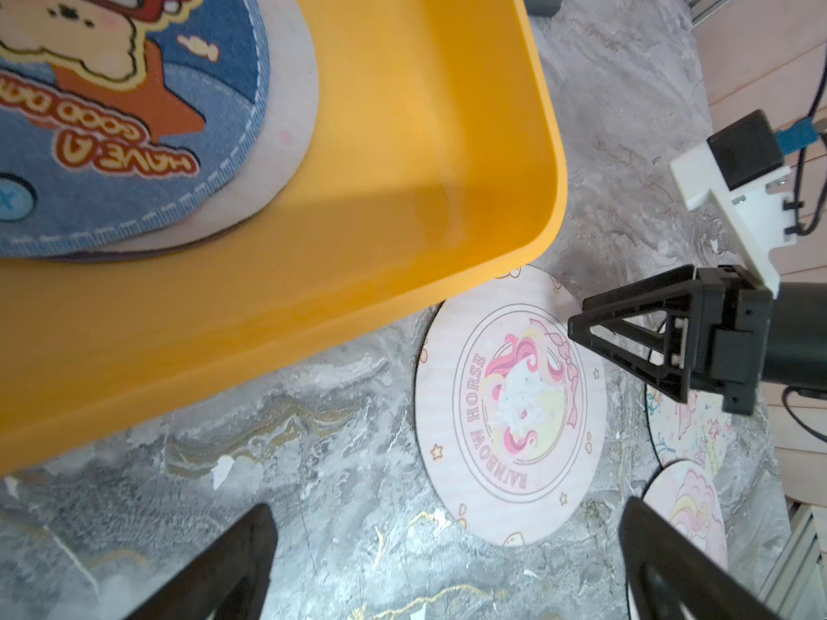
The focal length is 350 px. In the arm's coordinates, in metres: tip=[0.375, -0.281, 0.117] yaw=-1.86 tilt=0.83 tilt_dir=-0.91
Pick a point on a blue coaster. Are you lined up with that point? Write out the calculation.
Blue coaster: at (95, 117)
Going straight down, the gripper lands at: (347, 450)
Error right in the image ≈ -0.103 m
Error up in the image ≈ 0.123 m
Image right, in the arm's axes = (cos(yaw), sin(yaw)) = (cos(-1.86), sin(-1.86)) = (-0.285, -0.958)
Image up, in the arm's axes = (-sin(yaw), cos(yaw)) = (0.958, -0.285)
Move = error right × image right + error up × image up = -0.103 × (-0.285, -0.958) + 0.123 × (0.958, -0.285) = (0.147, 0.064) m
Goal = tip + move = (0.375, -0.281) + (0.147, 0.064) = (0.522, -0.217) m
Distance to move = √(0.147² + 0.064²) = 0.160 m
Lined up (within 0.02 m)? 0.160 ≥ 0.02, so no
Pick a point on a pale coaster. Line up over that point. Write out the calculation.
Pale coaster: at (289, 135)
Going straight down, the gripper lands at: (347, 450)
Error right in the image ≈ -0.039 m
Error up in the image ≈ 0.143 m
Image right, in the arm's axes = (cos(yaw), sin(yaw)) = (cos(-1.86), sin(-1.86)) = (-0.285, -0.958)
Image up, in the arm's axes = (-sin(yaw), cos(yaw)) = (0.958, -0.285)
Move = error right × image right + error up × image up = -0.039 × (-0.285, -0.958) + 0.143 × (0.958, -0.285) = (0.148, -0.003) m
Goal = tip + move = (0.375, -0.281) + (0.148, -0.003) = (0.523, -0.284) m
Distance to move = √(0.148² + (-0.003)²) = 0.148 m
Lined up before moving (within 0.02 m)? 0.148 ≥ 0.02, so no
